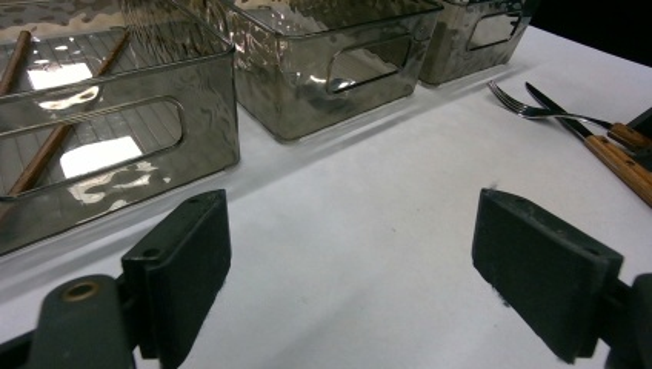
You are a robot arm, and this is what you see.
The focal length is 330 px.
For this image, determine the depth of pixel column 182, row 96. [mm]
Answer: 164mm.
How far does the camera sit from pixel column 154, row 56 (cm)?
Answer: 28.8cm.
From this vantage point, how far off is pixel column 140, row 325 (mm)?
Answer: 64mm.
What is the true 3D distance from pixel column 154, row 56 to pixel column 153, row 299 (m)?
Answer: 0.287m.
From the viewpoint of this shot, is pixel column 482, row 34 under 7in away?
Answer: No.
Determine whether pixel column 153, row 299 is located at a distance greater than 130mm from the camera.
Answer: No.
